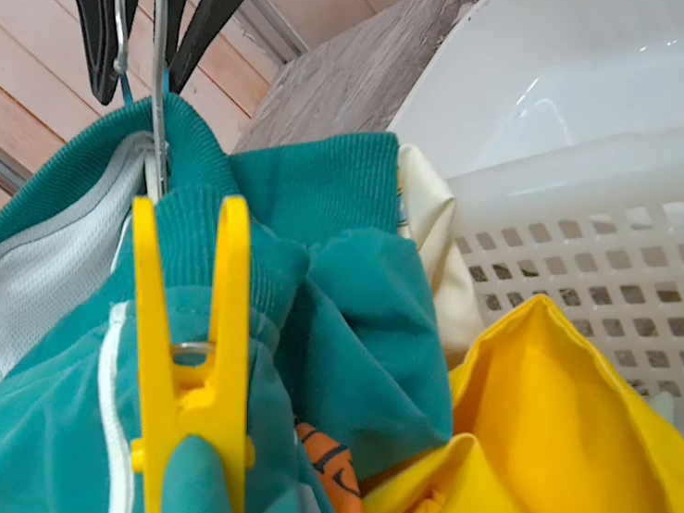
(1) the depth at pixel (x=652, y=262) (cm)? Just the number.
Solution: 22
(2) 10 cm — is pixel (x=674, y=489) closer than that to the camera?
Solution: No
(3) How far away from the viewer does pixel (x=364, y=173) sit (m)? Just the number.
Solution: 0.21
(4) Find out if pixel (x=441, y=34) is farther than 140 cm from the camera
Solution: No
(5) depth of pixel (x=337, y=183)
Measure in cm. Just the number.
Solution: 21
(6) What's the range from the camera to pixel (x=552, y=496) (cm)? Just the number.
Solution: 20
